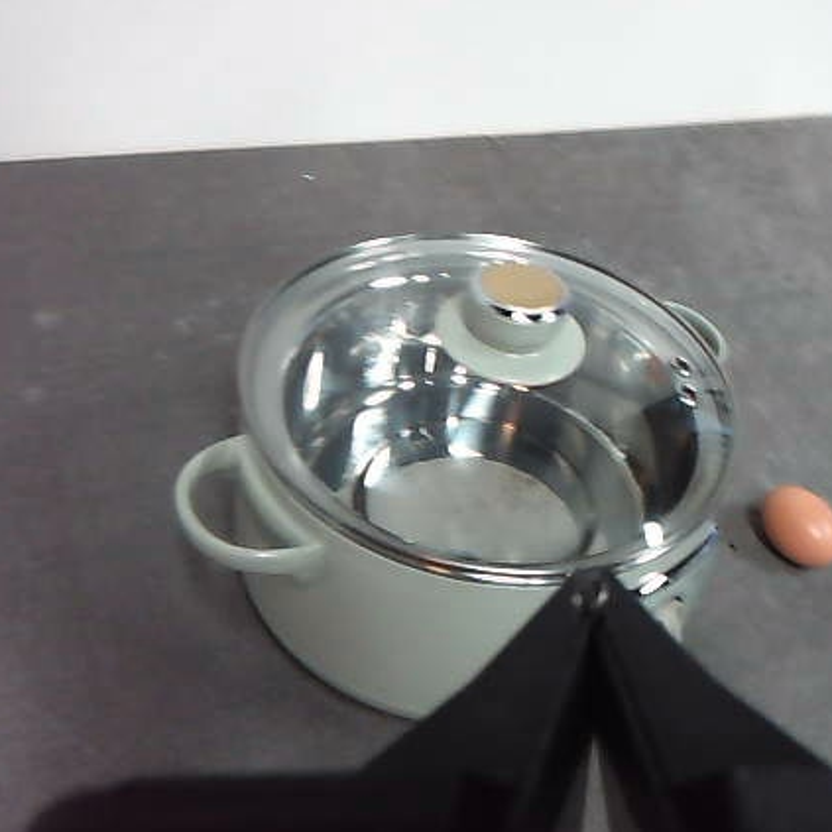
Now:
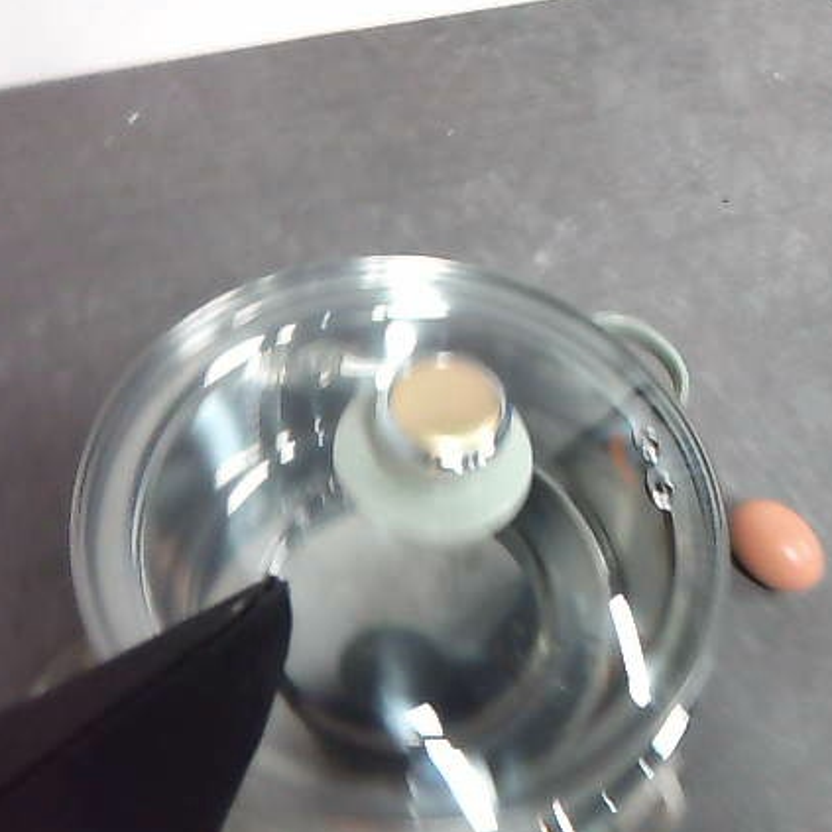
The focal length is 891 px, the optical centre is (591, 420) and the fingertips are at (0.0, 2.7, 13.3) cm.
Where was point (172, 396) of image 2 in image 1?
[333, 296]
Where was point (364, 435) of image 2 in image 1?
[461, 315]
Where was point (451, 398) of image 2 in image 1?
[525, 286]
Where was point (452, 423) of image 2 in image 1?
[523, 303]
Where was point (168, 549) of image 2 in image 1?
[309, 411]
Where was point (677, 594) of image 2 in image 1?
[695, 481]
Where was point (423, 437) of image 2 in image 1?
[502, 302]
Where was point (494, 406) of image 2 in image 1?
[557, 294]
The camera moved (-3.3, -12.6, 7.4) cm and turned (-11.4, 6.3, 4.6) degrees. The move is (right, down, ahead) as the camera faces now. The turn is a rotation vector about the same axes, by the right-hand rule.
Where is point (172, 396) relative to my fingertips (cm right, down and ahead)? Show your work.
Match in image 1: (333, 296)
Lens distortion: small
Without the rotation = (333, 296) rotated by (11.4, -6.3, -4.6) degrees = (189, 126)
Shift in y = 126 - 396 = -270 px
Pixels from centre = 126 - 420 = -294 px
Depth = (focal length * move down - pixels from centre * move ahead) / shift = (891 * (-12.6) - (-294) * 7.4) / (-270) = (-11226.6 - (-2175.6)) / (-270) = -9051 / (-270) = 33.5 cm
Right of the camera = (x - centre x) * depth / focal length = (172 - 591) * 33.5 / 891 = -15.8 cm
Down from the camera = (y - centre y) * depth / focal length = (396 - 420) * 33.5 / 891 = -0.9 cm
Offset = (right, down, depth) - fingertips = (-15.8, -0.9, 33.5) - (0.0, 2.7, 13.3) = (-15.8, -3.6, 20.2) cm
Between the fingers? no
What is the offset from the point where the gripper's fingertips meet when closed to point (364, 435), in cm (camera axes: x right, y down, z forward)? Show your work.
Match in image 1: (461, 315)
Lens distortion: small
Without the rotation = (461, 315) rotated by (11.4, -6.3, -4.6) degrees = (334, 139)
Shift in y = 139 - 435 = -296 px
Pixels from centre = 139 - 420 = -281 px
Depth = (focal length * move down - pixels from centre * move ahead) / shift = (891 * (-12.6) - (-281) * 7.4) / (-296) = (-11226.6 - (-2079.4)) / (-296) = -9147.2 / (-296) = 30.9 cm
Right of the camera = (x - centre x) * depth / focal length = (364 - 591) * 30.9 / 891 = -7.9 cm
Down from the camera = (y - centre y) * depth / focal length = (435 - 420) * 30.9 / 891 = 0.5 cm
Offset = (right, down, depth) - fingertips = (-7.9, 0.5, 30.9) - (0.0, 2.7, 13.3) = (-7.9, -2.2, 17.6) cm
Between the fingers? no
